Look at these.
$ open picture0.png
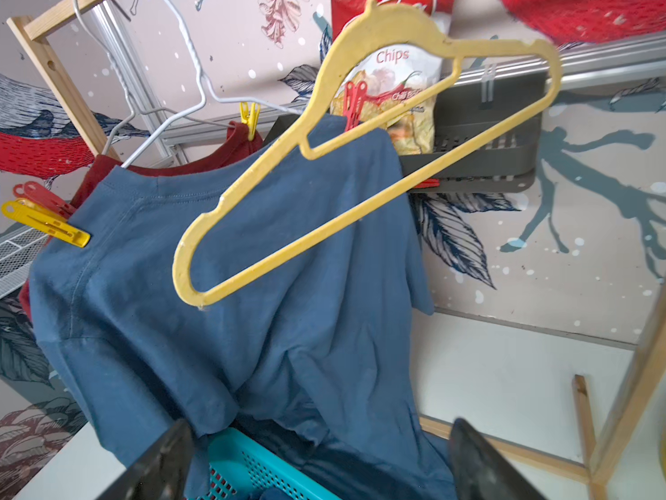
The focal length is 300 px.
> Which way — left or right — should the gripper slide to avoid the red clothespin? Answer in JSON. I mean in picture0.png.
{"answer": "right"}
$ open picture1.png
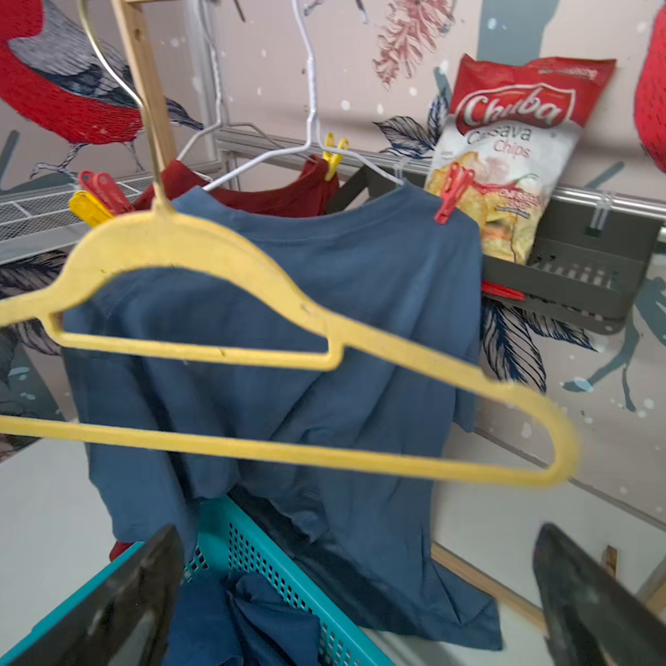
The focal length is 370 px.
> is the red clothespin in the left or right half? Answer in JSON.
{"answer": "right"}
